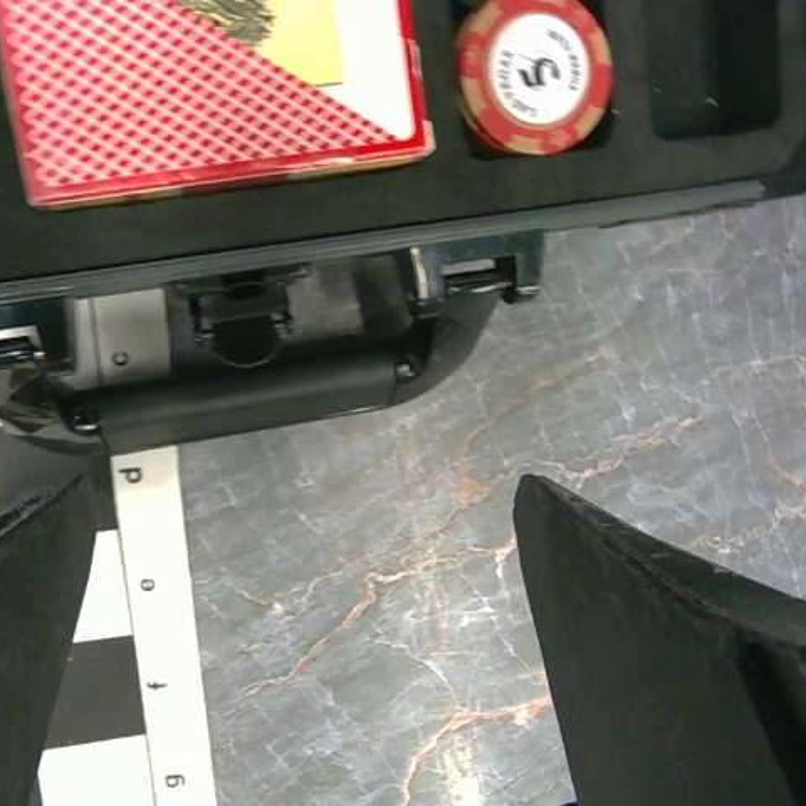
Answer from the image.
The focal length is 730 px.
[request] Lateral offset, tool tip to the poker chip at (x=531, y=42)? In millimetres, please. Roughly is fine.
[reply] Right: 56 mm
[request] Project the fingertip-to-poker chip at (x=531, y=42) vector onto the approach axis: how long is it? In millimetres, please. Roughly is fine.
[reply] Approximately 99 mm
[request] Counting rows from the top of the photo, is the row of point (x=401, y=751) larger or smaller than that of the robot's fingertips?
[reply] Larger
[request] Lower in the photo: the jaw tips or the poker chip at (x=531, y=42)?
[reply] The jaw tips
